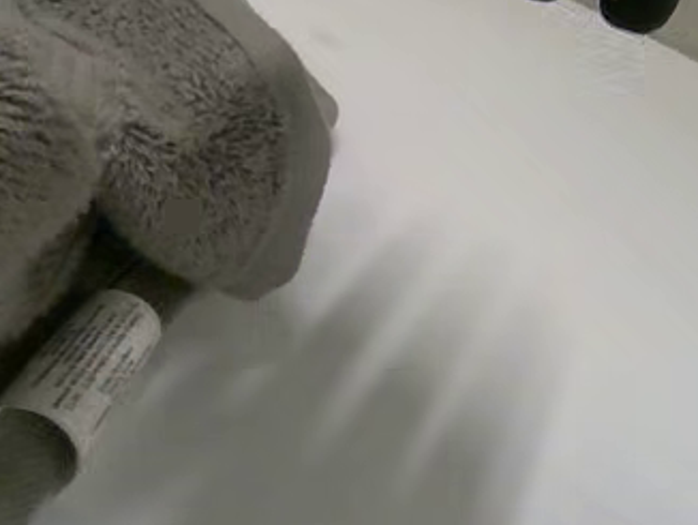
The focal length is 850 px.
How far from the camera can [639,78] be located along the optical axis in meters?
0.577

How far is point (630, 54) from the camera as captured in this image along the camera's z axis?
62.0cm

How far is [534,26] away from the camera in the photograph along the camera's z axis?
0.587 meters

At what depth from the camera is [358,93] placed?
0.396m
